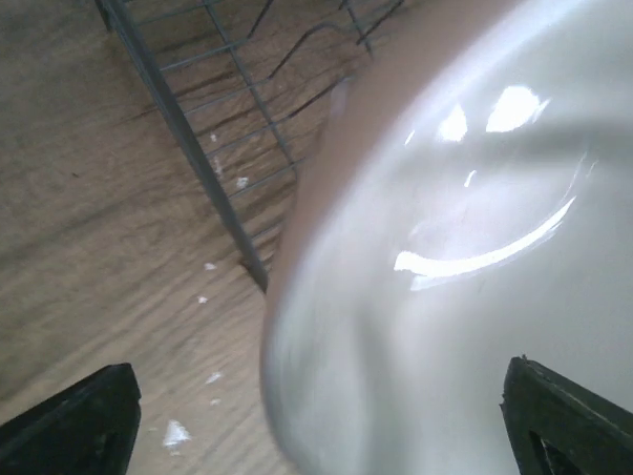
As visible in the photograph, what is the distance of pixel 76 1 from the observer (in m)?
0.254

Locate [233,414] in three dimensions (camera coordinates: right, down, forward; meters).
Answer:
(-0.057, 0.122, 0.284)

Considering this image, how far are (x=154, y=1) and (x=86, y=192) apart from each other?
137 mm

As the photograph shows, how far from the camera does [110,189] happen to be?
257 mm

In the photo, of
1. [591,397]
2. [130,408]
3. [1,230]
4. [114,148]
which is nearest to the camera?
[591,397]

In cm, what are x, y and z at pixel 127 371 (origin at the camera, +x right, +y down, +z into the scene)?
(-4.2, 3.0, 9.1)

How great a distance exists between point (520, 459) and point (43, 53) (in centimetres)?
30.5

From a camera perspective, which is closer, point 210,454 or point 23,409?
point 23,409

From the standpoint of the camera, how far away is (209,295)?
0.281 m

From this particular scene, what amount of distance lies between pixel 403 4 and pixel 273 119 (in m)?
0.175

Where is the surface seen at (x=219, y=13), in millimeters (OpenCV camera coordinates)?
(-70, -161, 294)

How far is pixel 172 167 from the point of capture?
27.4 cm

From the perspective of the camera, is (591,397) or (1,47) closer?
(591,397)

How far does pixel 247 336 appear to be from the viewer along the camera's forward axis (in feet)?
0.954

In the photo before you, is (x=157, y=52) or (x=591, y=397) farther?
(x=157, y=52)

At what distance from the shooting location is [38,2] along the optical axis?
245mm

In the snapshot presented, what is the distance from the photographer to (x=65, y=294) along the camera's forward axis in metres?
0.244

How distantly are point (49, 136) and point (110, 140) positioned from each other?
0.108 ft

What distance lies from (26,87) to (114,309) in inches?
5.56

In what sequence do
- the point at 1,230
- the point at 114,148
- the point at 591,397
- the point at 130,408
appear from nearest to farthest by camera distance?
the point at 591,397, the point at 130,408, the point at 1,230, the point at 114,148

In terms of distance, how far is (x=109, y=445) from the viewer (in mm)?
83

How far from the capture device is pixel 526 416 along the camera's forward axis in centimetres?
8.5

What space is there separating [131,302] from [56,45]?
0.163 meters
